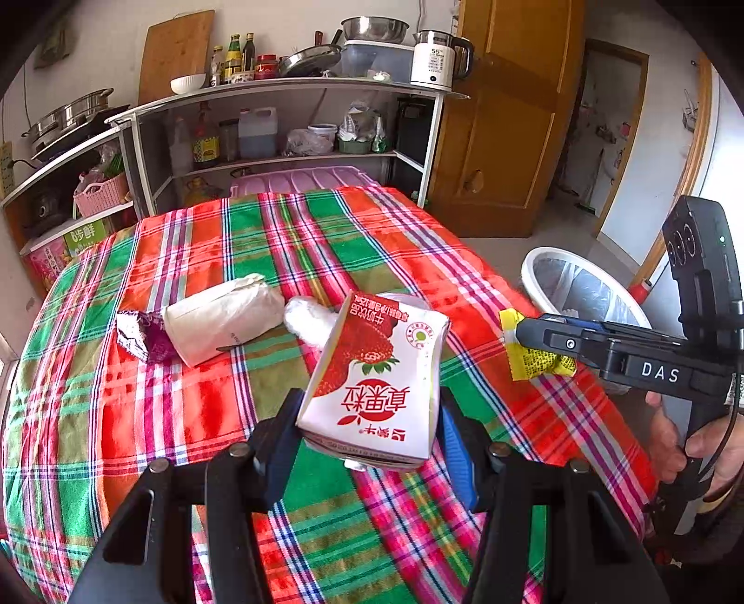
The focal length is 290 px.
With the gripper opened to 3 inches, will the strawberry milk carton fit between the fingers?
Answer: Yes.
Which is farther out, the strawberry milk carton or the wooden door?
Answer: wooden door
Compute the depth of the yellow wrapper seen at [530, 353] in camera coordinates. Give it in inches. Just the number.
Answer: 6.0
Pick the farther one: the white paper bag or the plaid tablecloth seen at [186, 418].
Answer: white paper bag
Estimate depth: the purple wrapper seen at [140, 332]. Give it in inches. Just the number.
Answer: 5.7
